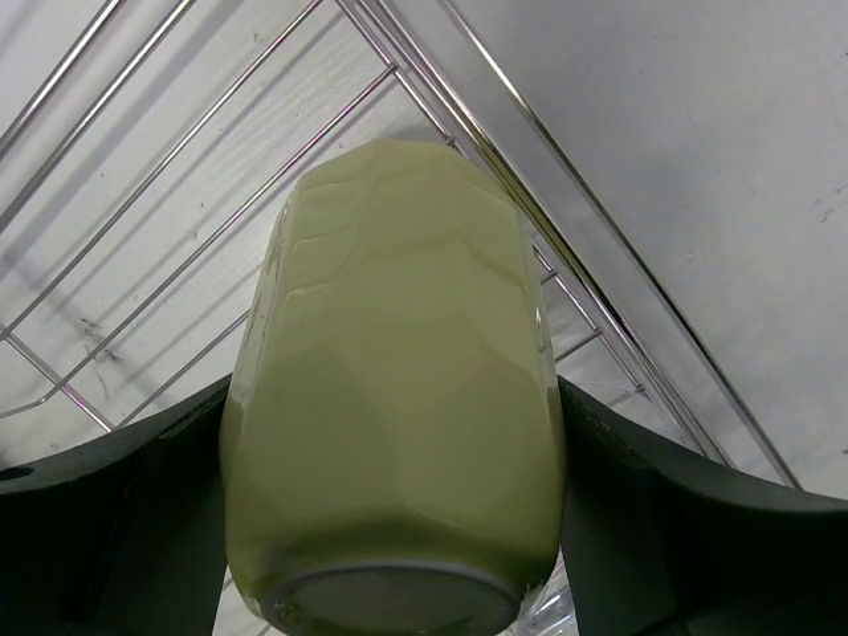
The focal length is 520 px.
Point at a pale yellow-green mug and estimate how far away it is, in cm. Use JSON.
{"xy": [392, 463], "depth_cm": 8.5}
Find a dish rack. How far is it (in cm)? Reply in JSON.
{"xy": [146, 354], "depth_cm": 24.6}
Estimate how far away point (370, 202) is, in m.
0.126
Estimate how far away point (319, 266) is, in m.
0.115
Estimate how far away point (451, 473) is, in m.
0.087
